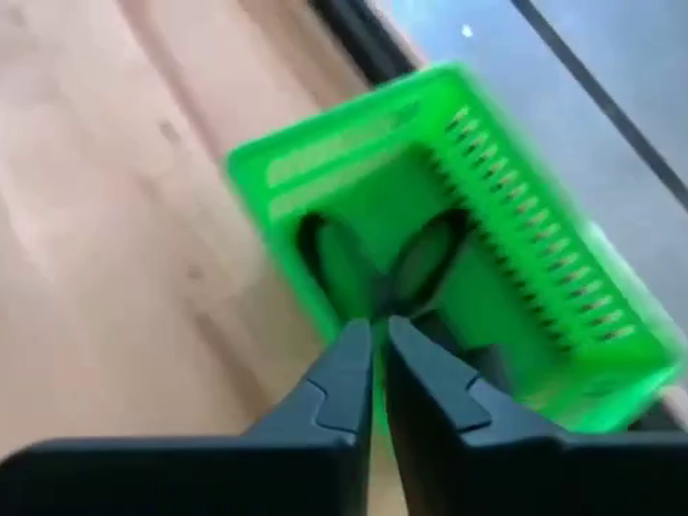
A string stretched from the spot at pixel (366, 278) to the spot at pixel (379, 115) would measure 71mm.
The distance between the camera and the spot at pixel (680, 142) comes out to 1509mm.
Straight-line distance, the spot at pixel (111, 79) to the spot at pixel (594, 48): 1774mm.
